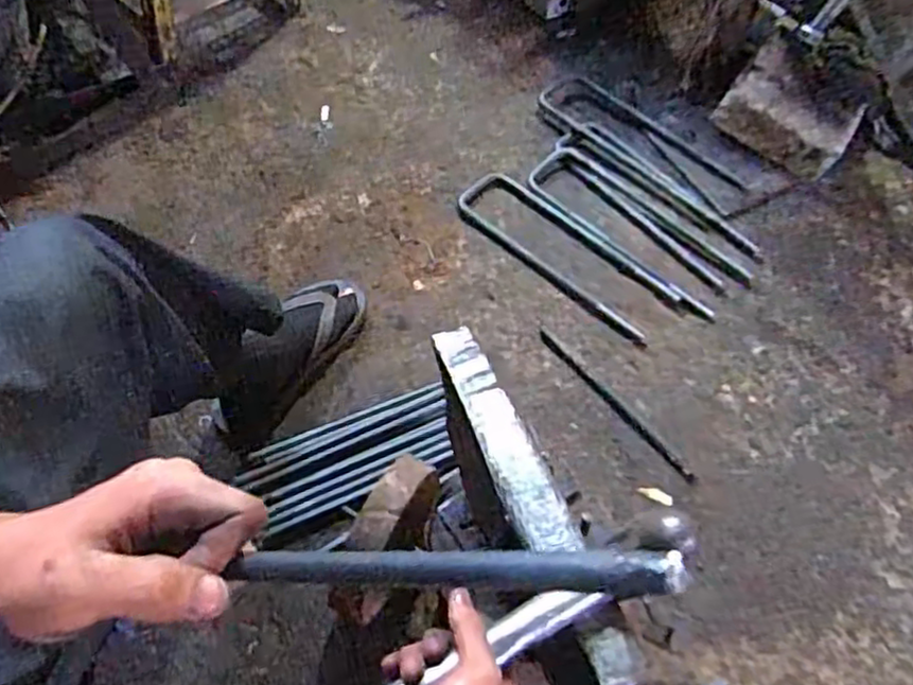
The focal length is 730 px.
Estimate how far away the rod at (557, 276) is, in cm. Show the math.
Endpoints: (458, 199), (644, 336)
Actual size: about 36.2 cm
Size in pixels = sqrt((644 - 458)^2 + (336 - 199)^2) = 231 px
Distance from the camera = focal length * actual size / size in pixels = 730 * 36.2 / 231 = 114.4 cm
